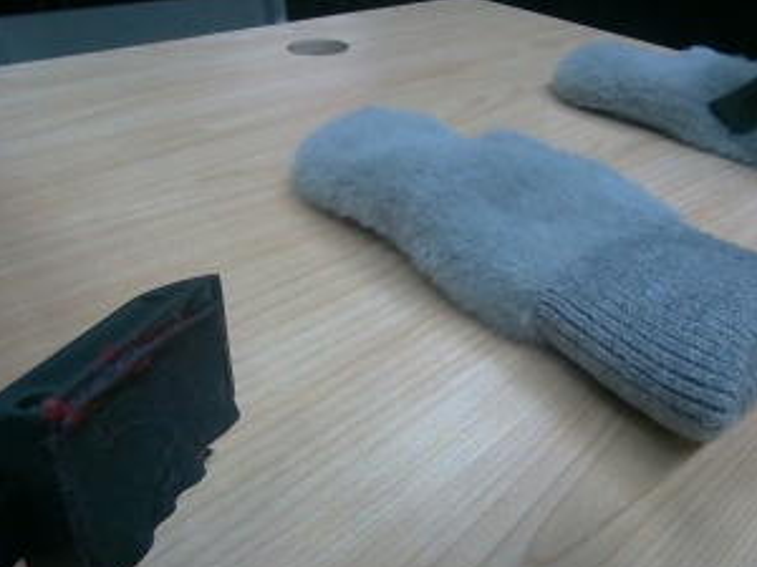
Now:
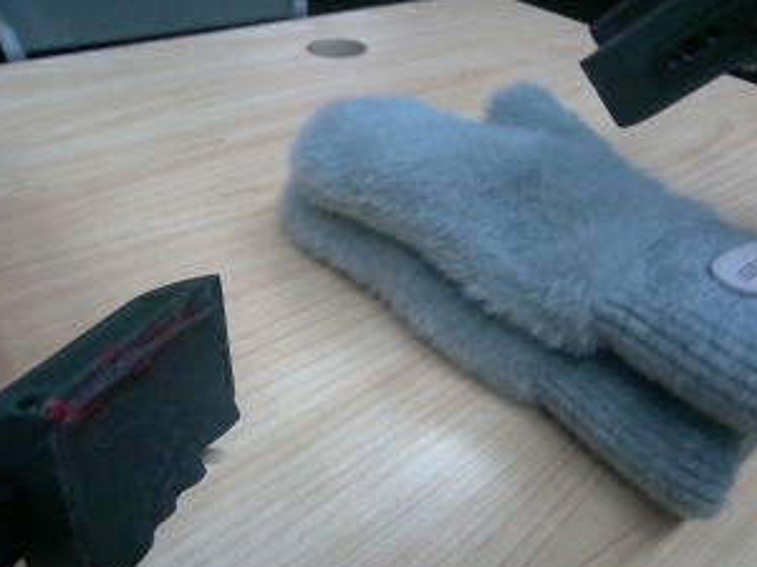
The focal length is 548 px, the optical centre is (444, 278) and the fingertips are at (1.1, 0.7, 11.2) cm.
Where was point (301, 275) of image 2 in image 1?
[287, 250]
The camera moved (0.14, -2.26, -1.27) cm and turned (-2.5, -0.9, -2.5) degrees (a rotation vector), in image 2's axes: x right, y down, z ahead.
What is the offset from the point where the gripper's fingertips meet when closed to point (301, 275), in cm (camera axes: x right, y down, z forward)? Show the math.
Match in image 1: (287, 250)
Lens distortion: small
Corrected for the turn = (287, 250) rotated by (2.5, 0.9, 2.5) degrees = (298, 219)
Disparity in y = 219 - 275 = -56 px
Pixels from centre = 219 - 278 = -59 px
Depth = (focal length * move down - pixels from centre * move ahead) / disparity = (548 * (-2.26) - (-59) * (-1.27)) / (-56) = (-1238.48 - 74.93) / (-56) = -1313.41 / (-56) = 23.5 cm
Right of the camera = (x - centre x) * depth / focal length = (301 - 444) * 23.5 / 548 = -6.1 cm
Down from the camera = (y - centre y) * depth / focal length = (275 - 278) * 23.5 / 548 = -0.1 cm
From the fingertips = (right, down, depth) - fingertips = (-6.1, -0.1, 23.5) - (1.1, 0.7, 11.2) = (-7.2, -0.8, 12.3) cm
Between the fingers? no
